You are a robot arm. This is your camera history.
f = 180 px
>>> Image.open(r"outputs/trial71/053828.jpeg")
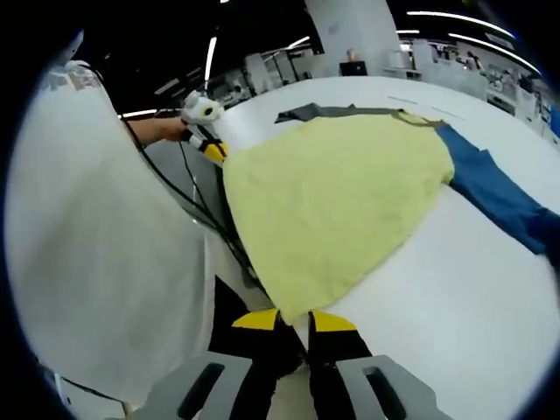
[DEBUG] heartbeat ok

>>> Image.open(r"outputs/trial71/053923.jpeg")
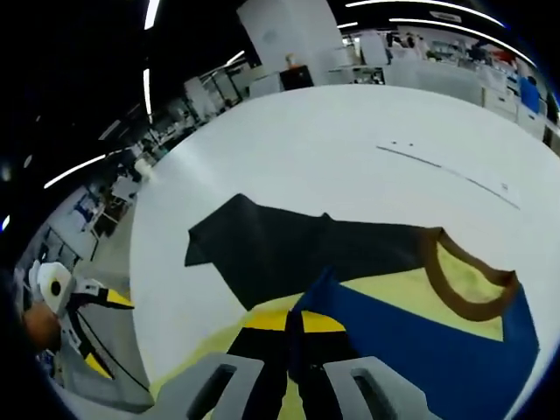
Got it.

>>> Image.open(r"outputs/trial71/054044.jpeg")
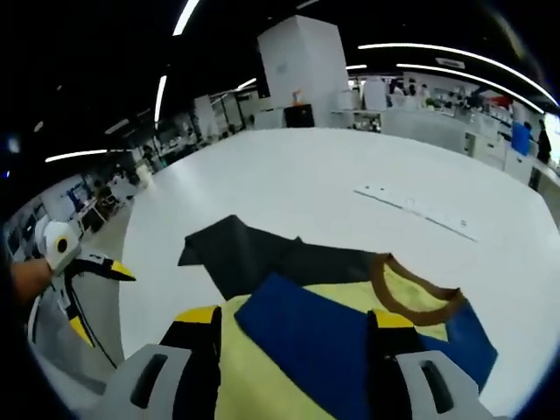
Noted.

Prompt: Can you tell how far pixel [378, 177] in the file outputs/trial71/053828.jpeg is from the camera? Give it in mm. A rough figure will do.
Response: 198 mm

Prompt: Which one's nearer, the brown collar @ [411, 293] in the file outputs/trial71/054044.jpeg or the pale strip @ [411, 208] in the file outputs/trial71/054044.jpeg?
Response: the brown collar

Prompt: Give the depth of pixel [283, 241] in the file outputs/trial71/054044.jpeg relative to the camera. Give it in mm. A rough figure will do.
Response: 301 mm

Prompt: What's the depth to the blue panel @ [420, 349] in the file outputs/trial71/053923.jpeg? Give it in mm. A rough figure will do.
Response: 97 mm

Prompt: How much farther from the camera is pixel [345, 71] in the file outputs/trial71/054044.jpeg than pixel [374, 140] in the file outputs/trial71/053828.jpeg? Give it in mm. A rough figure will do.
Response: 2038 mm

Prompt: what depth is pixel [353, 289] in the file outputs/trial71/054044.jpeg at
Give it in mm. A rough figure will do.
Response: 207 mm

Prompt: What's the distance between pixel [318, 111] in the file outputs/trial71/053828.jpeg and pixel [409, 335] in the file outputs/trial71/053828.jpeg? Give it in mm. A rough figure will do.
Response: 530 mm

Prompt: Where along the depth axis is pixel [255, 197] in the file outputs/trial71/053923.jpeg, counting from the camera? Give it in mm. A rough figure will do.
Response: 313 mm

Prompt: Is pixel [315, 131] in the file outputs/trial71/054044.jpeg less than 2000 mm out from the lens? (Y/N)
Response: Y

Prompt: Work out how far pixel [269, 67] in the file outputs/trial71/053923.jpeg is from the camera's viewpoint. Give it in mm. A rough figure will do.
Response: 2175 mm

